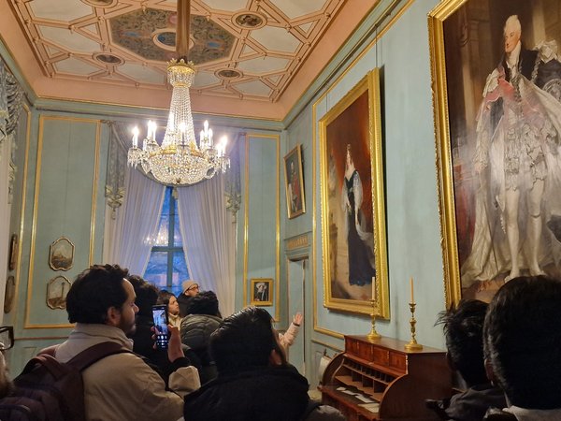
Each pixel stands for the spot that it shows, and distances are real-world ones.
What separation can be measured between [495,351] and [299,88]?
7.79 m

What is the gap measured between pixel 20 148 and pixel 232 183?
380 cm

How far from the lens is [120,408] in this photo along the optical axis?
2.02m

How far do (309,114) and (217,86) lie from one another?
2.05m

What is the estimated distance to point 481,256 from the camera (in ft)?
11.7

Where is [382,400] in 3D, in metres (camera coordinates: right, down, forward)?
(0.79, 1.46, 3.60)

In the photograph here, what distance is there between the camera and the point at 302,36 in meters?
7.09

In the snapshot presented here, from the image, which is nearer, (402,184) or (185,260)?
(402,184)

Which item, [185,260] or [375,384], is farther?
[185,260]

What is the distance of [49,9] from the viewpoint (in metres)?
6.48

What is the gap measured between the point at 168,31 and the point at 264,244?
4331 mm

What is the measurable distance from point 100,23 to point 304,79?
336 centimetres

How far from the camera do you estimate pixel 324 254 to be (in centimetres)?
677

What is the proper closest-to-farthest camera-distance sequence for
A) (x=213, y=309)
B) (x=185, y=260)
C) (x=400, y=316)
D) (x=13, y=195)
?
(x=213, y=309) < (x=400, y=316) < (x=13, y=195) < (x=185, y=260)

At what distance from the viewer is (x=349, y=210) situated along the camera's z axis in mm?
6043

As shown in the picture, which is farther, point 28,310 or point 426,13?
point 28,310

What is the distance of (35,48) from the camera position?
24.6 ft

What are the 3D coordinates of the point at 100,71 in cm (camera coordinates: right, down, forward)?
(-326, -251, 845)

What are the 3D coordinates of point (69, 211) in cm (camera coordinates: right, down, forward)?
(-387, 3, 857)

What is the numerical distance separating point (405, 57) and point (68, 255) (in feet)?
21.8

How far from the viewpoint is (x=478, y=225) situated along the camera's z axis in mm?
3635

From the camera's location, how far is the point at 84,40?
7371mm

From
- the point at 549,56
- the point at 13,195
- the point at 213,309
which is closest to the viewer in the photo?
the point at 549,56
